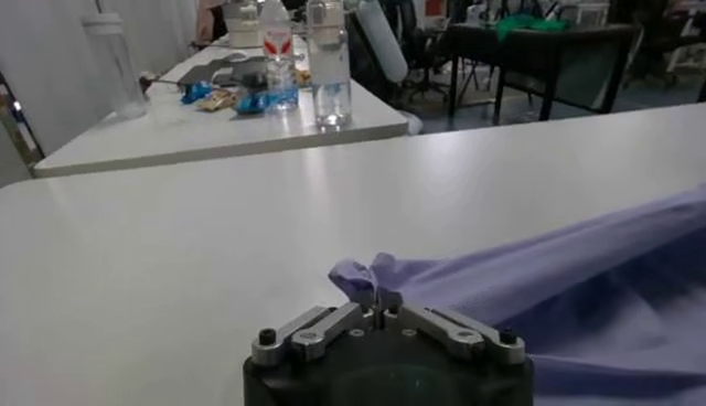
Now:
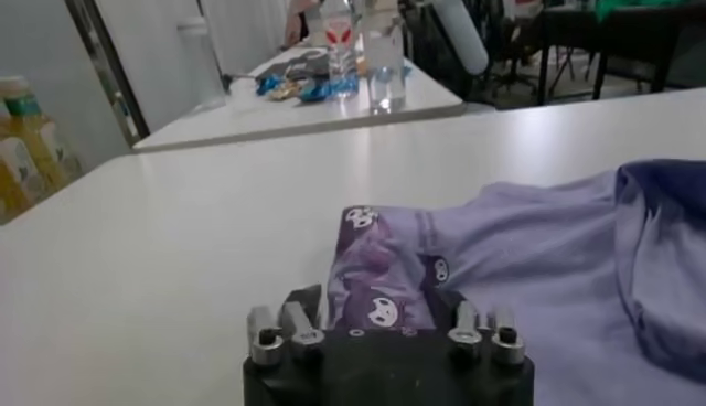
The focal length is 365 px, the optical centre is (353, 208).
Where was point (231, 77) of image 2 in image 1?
[149, 82]
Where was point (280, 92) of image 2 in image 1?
[212, 102]
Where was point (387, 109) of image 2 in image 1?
[336, 126]
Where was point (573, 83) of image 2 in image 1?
[477, 92]
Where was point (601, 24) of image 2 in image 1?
[501, 44]
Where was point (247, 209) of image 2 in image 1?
[208, 251]
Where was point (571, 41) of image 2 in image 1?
[476, 56]
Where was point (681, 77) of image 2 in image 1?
[564, 92]
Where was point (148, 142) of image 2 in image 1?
[54, 162]
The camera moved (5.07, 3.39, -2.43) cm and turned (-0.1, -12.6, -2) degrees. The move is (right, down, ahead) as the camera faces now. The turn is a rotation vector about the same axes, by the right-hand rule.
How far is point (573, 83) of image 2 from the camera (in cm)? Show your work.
Same point in image 1: (477, 92)
Lens distortion: small
Without the rotation = (477, 92) rotated by (0.1, 12.6, 2) degrees = (580, 85)
Shift in x = 580 − 573 = 7 px, too small to triangulate
Estimated depth ≈ 357.7 cm
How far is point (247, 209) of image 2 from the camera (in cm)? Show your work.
Same point in image 1: (208, 251)
Lens distortion: small
Without the rotation = (208, 251) rotated by (0.1, 12.6, 2) degrees = (293, 244)
Shift in x = 293 − 247 = 46 px
Pixels from centre = 293 − 353 = -60 px
Depth = (focal length × move right − pixels from centre × move ahead) ÷ shift = (365 × 5.07 − (-60) × (-2.43)) ÷ 46 = (1850.55 − 145.8) ÷ 46 = 1704.75 ÷ 46 = 37.1 cm
